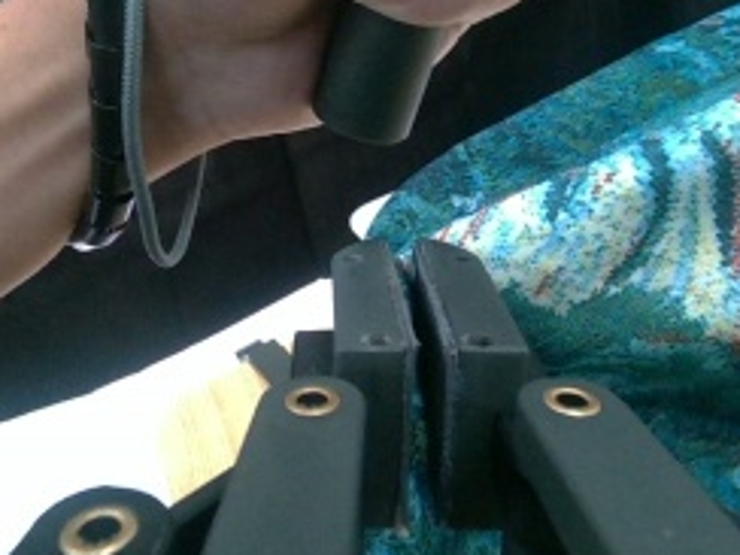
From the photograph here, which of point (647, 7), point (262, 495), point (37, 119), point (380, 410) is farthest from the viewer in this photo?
point (647, 7)

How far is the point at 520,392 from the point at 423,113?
3.748 feet

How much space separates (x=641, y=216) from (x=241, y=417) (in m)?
0.266

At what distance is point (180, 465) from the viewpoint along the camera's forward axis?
33.2cm

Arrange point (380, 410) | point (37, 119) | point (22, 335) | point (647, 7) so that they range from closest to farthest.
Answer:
point (380, 410) < point (37, 119) < point (22, 335) < point (647, 7)

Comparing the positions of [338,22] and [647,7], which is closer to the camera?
[338,22]

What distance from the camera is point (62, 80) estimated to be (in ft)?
0.496

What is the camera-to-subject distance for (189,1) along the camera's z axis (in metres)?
0.135

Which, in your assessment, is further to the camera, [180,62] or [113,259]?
[113,259]

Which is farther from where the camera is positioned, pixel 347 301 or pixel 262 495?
pixel 347 301

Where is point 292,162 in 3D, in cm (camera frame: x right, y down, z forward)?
(-13.0, -19.3, 109.4)

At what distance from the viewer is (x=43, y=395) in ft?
3.412

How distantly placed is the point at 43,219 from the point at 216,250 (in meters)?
0.931

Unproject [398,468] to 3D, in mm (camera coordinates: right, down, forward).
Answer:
(3, 23, 81)

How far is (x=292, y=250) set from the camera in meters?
1.165

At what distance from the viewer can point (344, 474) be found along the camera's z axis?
61 mm

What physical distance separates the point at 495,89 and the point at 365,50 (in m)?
1.149

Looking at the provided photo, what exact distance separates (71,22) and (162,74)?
0.080ft

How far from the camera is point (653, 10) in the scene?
1.319 m

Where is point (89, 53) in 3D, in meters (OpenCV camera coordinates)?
(-0.060, -0.048, 0.136)

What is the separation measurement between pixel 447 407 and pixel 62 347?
1.066m

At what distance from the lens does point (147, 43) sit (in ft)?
0.466

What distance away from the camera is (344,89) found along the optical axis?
0.488ft
